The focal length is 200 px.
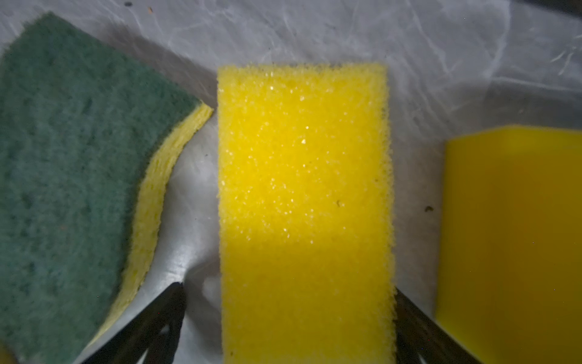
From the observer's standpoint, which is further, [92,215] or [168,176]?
[168,176]

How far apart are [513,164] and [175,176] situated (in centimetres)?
13.3

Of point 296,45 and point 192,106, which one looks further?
point 296,45

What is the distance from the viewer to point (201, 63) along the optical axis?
4.02 inches

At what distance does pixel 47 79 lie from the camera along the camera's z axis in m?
0.078

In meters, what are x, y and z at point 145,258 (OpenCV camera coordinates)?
(-0.063, 0.035, 0.093)

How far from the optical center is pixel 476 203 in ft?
0.266

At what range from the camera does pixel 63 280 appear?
0.076 metres

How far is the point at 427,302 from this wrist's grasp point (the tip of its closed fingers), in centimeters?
7.2

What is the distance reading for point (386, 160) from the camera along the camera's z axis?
0.102 metres

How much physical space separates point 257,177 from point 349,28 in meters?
0.088

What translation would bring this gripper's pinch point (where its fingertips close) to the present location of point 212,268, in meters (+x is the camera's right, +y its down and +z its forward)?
(-0.034, -0.008, 0.005)

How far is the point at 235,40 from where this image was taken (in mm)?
103

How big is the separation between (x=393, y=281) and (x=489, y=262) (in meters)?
0.039

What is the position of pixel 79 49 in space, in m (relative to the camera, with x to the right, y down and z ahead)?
(-0.079, -0.046, 0.078)

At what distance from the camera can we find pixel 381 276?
0.253 feet

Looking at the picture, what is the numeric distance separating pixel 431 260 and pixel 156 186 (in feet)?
0.440

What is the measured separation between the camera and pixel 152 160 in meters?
0.081

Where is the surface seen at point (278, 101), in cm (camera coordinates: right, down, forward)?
(-0.2, -2.5, 7.3)

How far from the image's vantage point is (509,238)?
0.067 m

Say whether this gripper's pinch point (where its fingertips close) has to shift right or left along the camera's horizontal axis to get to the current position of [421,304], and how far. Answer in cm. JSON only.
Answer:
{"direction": "right", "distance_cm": 6.8}

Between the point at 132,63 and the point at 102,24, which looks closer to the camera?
the point at 132,63

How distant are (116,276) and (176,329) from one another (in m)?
0.032

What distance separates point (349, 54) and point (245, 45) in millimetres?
52
